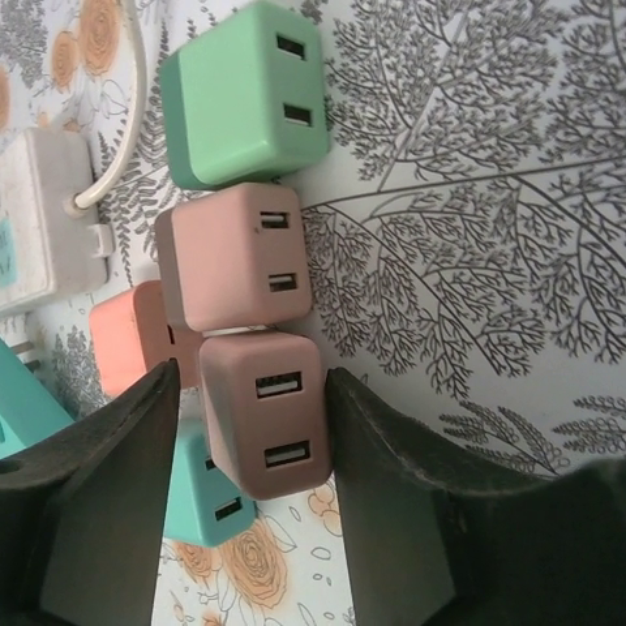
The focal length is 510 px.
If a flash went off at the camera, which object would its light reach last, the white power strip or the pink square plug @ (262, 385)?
The white power strip
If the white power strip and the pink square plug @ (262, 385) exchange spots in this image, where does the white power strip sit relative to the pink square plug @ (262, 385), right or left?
Right
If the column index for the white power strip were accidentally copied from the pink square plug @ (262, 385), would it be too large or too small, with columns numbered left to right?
Too large
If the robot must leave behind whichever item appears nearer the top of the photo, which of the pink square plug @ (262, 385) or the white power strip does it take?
The pink square plug
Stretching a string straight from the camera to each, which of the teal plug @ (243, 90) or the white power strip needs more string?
The white power strip
